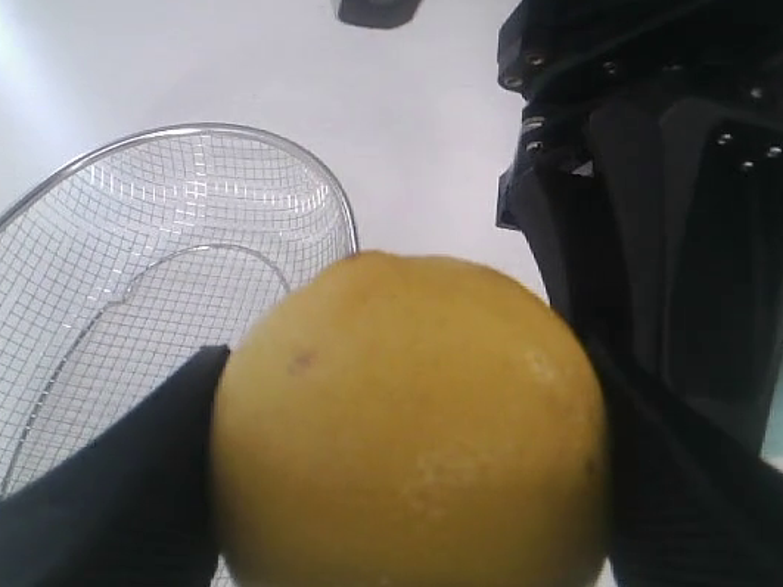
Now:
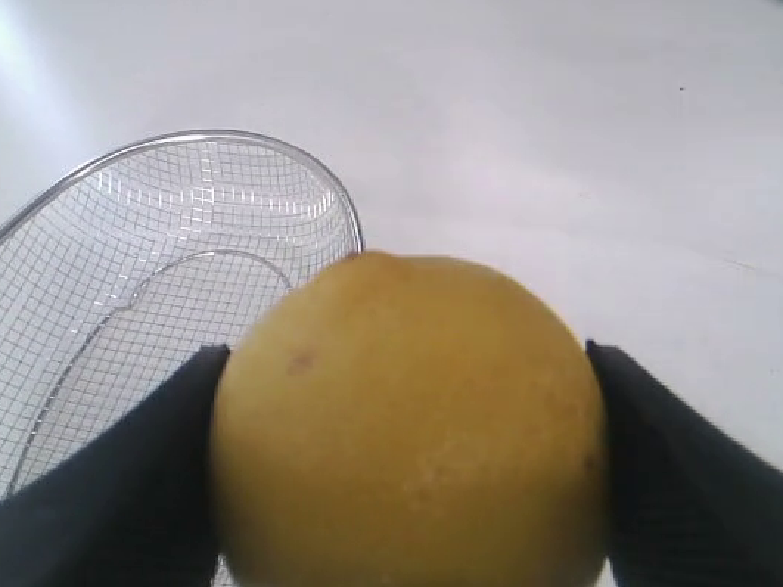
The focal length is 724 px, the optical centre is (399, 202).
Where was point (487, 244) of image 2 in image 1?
[481, 237]
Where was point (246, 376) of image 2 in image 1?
on the gripper
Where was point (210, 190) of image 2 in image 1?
[203, 184]
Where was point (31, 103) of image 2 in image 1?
[23, 98]
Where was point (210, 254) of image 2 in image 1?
[204, 248]
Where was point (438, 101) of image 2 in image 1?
[433, 94]
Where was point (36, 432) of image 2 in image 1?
[30, 428]
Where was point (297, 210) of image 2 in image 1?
[291, 203]
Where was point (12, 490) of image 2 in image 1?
[7, 486]
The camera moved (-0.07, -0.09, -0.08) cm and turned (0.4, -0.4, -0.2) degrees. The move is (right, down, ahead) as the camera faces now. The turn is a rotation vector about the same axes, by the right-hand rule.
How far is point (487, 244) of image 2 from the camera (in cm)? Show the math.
Match in image 1: (481, 237)
Lens distortion: small
With the camera's turn undone = (481, 237) rotated by (-0.4, 0.4, 0.2) degrees = (486, 242)
Parallax in y = 242 − 244 = -2 px, too small to triangulate
Depth ≈ 44.1 cm
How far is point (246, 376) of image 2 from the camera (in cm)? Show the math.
Match in image 1: it moves with the camera, so can't triangulate
Depth ≈ 9.5 cm
